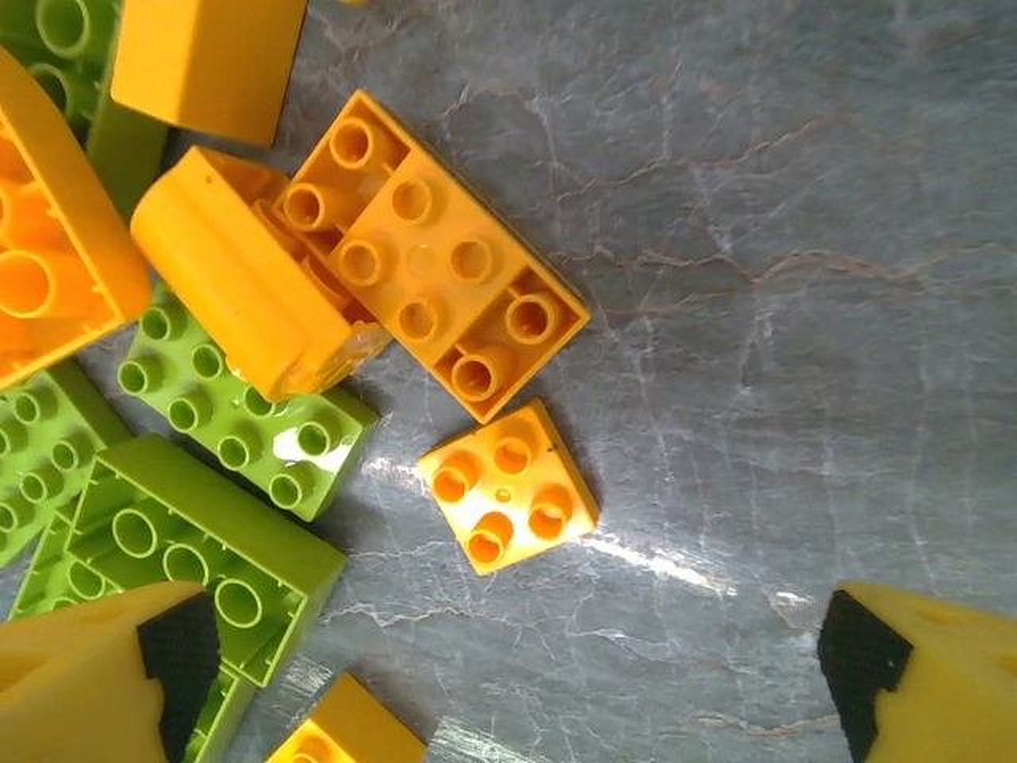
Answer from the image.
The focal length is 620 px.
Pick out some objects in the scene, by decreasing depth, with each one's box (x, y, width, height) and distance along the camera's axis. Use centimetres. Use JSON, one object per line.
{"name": "green toy block", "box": [10, 512, 247, 251], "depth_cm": 18.3}
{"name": "green toy block", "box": [0, 359, 130, 207], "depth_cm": 16.9}
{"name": "green toy block", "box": [67, 436, 278, 251], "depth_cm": 15.2}
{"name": "green toy block", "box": [118, 286, 260, 235], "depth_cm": 15.0}
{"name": "orange toy block", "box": [418, 399, 181, 176], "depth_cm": 13.9}
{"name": "green toy block", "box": [0, 0, 168, 219], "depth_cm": 13.1}
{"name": "orange toy block", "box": [276, 91, 314, 332], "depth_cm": 12.2}
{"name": "orange toy block", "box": [132, 148, 259, 254], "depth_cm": 11.9}
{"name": "orange toy block", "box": [0, 48, 151, 341], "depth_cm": 11.8}

